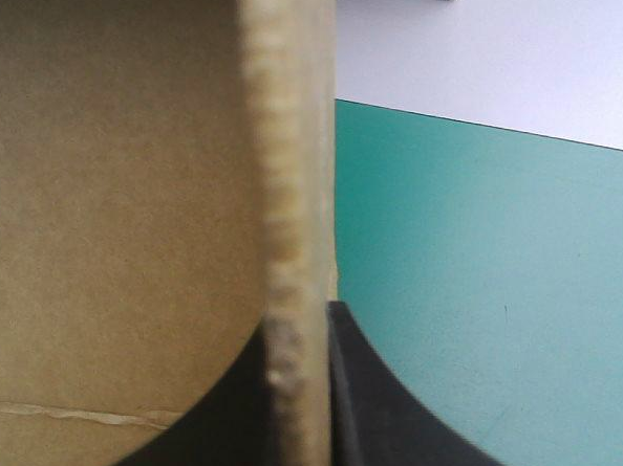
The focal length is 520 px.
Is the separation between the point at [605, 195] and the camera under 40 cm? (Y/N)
N
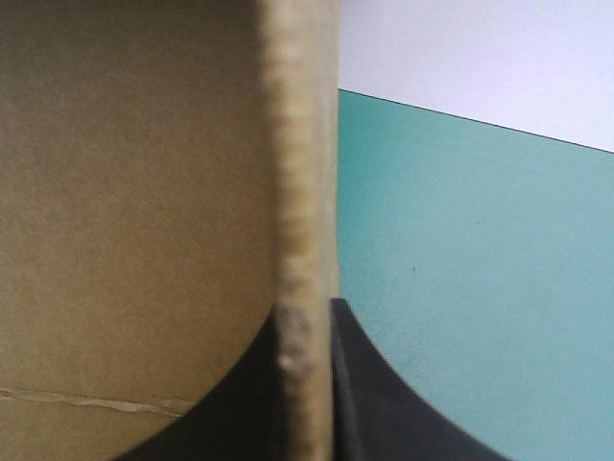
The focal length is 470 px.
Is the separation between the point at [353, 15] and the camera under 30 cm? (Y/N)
N
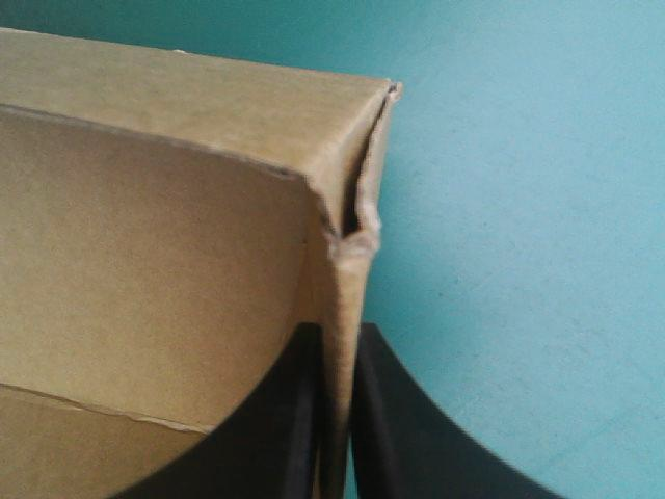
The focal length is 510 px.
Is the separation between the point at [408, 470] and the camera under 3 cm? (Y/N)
N
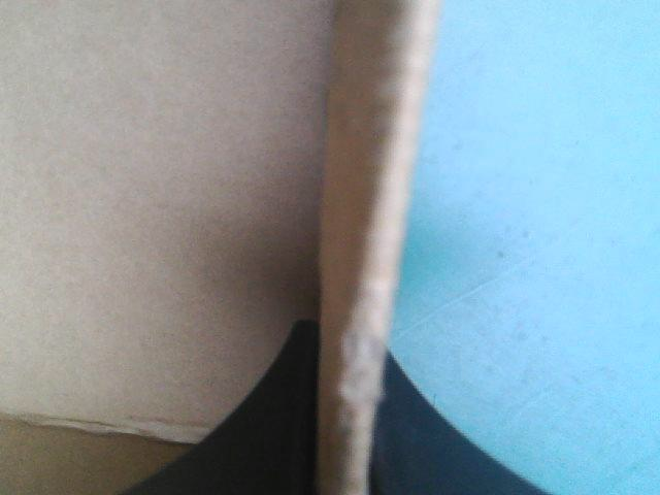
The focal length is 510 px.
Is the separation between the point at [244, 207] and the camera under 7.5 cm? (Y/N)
N
